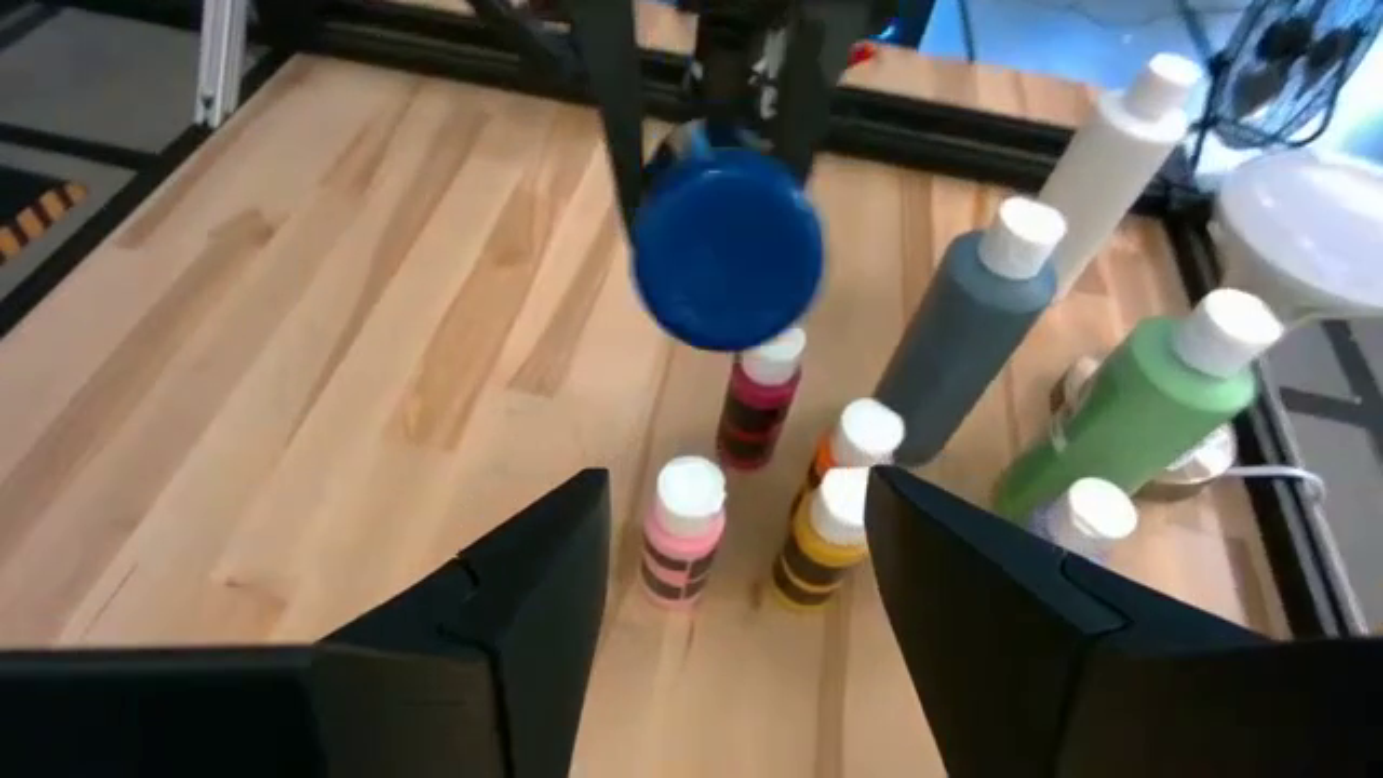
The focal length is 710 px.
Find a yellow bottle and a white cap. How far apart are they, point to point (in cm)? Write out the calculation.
Yellow bottle: at (824, 550), depth ≈ 29.2 cm
White cap: at (1226, 333), depth ≈ 25.9 cm
Offset across the image ≈ 16.8 cm
Depth offset = 29.2 - 25.9 = 3.3 cm
Distance = √(offset across the image² + depth offset²) = √(16.8² + 3.3²) = 17.1 cm
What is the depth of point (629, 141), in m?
0.164
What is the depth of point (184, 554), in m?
0.336
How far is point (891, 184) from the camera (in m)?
0.552
